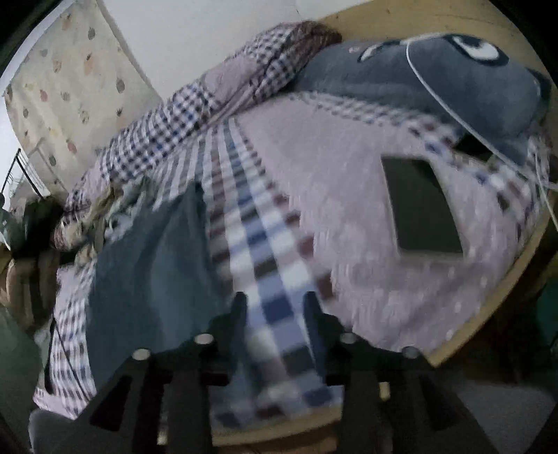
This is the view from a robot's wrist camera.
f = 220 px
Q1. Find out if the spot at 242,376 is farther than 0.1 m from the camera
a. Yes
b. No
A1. a.

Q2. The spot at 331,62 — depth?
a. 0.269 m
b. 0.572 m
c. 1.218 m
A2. b.

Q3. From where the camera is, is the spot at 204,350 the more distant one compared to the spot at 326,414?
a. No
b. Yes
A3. a.

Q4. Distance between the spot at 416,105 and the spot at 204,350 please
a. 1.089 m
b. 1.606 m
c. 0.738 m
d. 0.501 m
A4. d.

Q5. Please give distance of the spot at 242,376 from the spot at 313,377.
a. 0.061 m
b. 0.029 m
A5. a.

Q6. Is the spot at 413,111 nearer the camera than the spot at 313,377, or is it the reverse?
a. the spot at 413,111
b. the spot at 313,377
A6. b.

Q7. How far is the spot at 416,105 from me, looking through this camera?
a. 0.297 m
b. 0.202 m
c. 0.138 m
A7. a.

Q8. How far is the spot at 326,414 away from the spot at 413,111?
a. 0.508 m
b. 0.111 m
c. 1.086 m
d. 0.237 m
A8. a.

